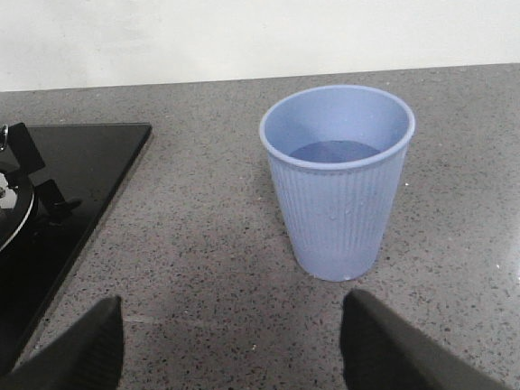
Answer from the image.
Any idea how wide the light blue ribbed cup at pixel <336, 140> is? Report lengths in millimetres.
around 72 mm
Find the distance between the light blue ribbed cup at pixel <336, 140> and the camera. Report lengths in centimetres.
around 28.7 cm
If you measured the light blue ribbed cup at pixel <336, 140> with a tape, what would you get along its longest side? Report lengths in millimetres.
around 117 mm
